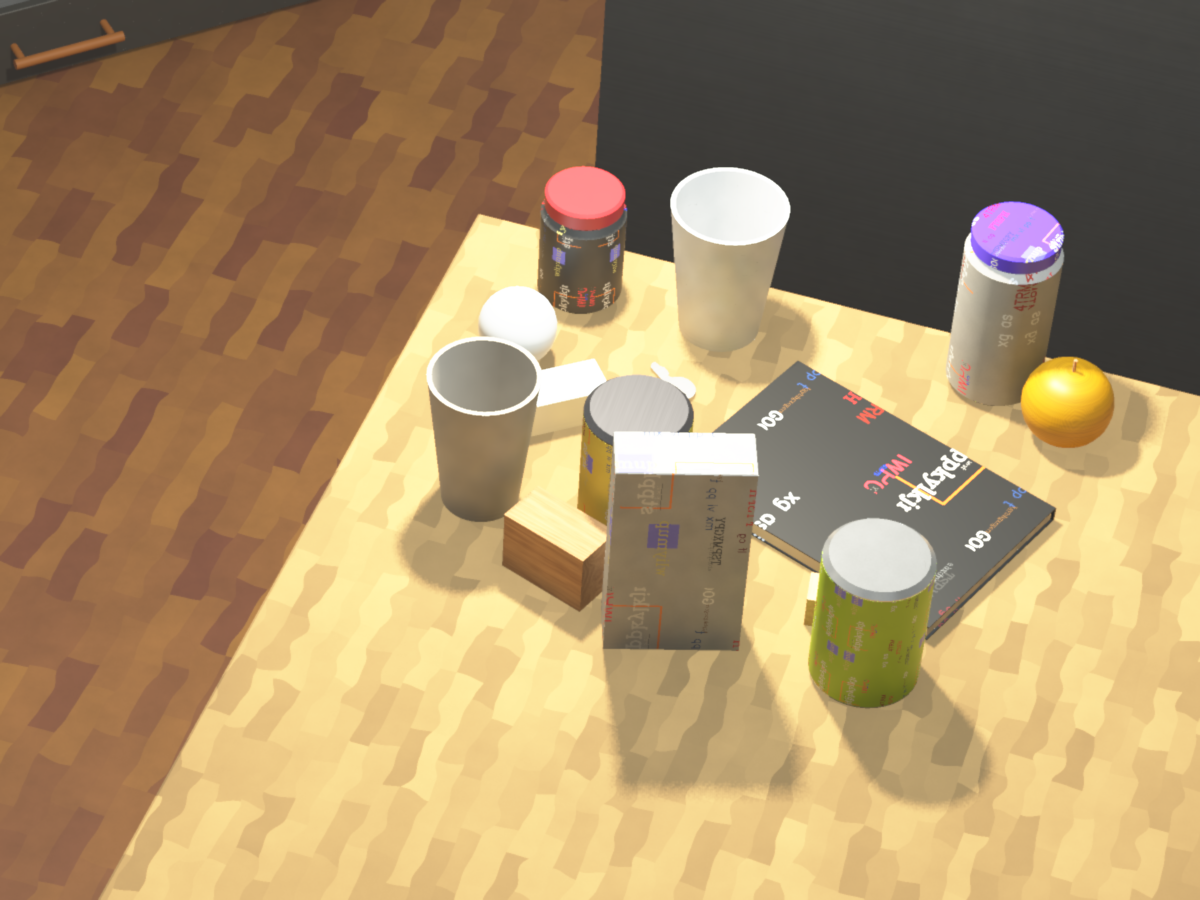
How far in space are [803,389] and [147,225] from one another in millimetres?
1302

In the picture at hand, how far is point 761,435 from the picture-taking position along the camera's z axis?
252.9cm

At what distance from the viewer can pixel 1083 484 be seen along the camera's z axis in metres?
2.528

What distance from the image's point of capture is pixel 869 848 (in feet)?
7.481

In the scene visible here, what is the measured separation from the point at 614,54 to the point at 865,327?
0.486 meters

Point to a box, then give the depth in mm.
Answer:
[678, 540], 2322 mm

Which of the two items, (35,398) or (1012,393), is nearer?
(1012,393)

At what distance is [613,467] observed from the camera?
2.302 metres

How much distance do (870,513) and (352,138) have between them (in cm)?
146.0

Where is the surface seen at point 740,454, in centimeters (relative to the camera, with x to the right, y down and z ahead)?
(8.9, 0.3, 229.5)

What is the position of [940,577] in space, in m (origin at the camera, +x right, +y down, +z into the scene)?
(0.230, 0.086, 2.438)

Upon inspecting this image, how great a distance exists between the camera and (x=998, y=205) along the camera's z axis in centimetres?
252.2

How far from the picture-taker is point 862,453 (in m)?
2.521

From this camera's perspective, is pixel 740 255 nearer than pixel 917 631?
No

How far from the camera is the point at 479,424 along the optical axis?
2393 millimetres

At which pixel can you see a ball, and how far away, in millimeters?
(520, 320), 2547 millimeters

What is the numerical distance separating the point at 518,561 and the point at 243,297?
1259 mm

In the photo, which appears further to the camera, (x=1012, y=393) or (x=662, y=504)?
(x=1012, y=393)

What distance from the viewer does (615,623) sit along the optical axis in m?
2.375
